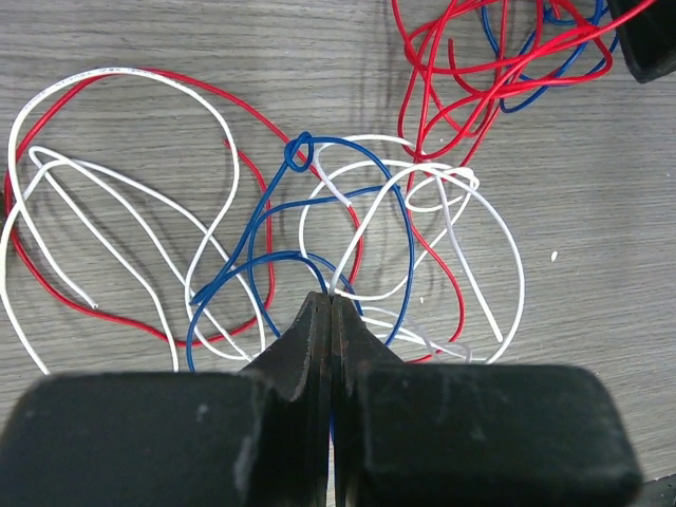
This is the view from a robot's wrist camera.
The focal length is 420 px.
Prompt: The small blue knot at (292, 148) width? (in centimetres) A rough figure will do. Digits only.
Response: 1

